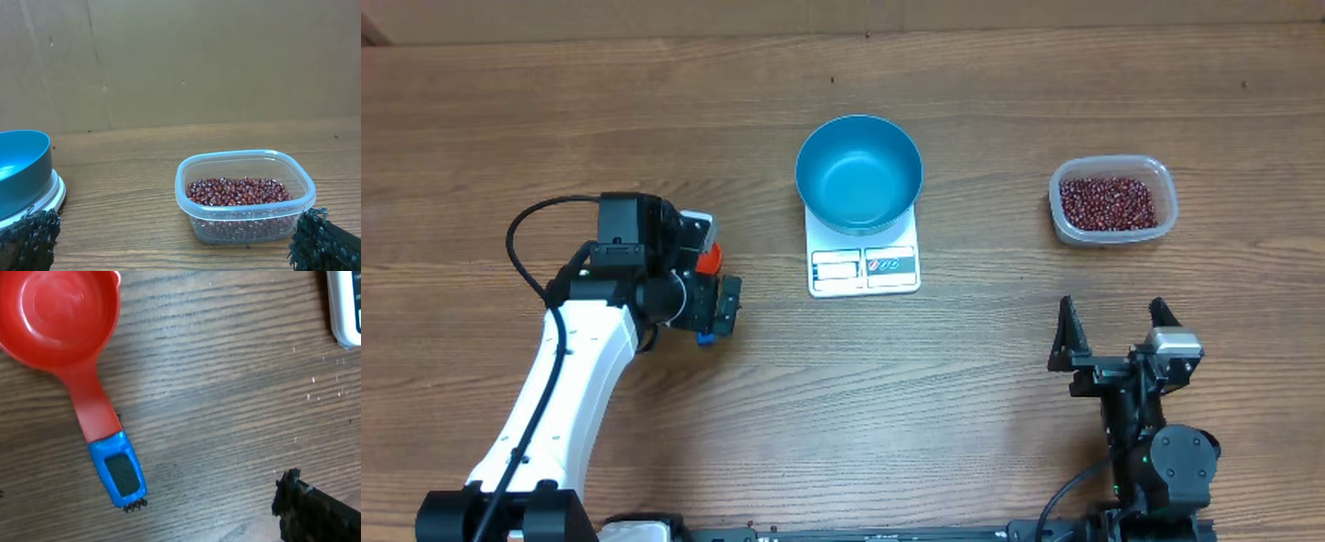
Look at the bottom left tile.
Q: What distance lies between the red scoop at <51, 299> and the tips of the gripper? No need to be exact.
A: 11 cm
